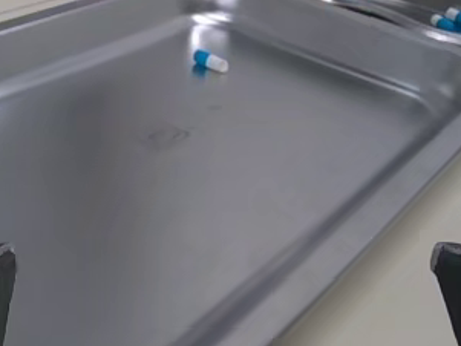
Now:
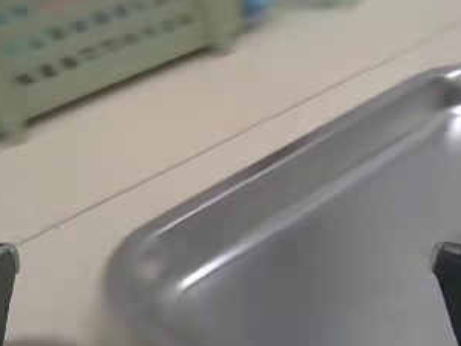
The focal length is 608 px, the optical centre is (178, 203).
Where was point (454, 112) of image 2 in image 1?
[191, 19]
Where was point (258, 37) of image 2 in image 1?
out of view
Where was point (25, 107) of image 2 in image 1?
out of view
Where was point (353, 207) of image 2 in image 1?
[59, 92]
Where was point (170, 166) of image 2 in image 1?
out of view
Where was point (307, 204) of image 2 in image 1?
[11, 86]
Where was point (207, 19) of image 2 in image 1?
out of view
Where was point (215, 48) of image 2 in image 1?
out of view
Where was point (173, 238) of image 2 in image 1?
out of view
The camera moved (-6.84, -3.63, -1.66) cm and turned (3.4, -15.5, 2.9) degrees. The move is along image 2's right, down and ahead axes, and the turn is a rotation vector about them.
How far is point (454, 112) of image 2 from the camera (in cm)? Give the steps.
Match in image 1: (191, 19)
Lens distortion: small
Without the rotation = (191, 19) rotated by (-3.4, 15.5, -2.9) degrees = (350, 47)
Disparity in x = 350 − 454 = -104 px
Pixels from centre = 350 − 178 = 172 px
Depth = (focal length × move right − pixels from centre × move ahead) ÷ disparity = (608 × (-6.84) − 172 × (-1.66)) ÷ (-104) = (-4158.72 − (-285.52)) ÷ (-104) = -3873.2 ÷ (-104) = 37.2 cm
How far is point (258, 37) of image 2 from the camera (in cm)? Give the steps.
Match in image 1: out of view, so can't triangulate
Estimated depth ≈ 54.4 cm
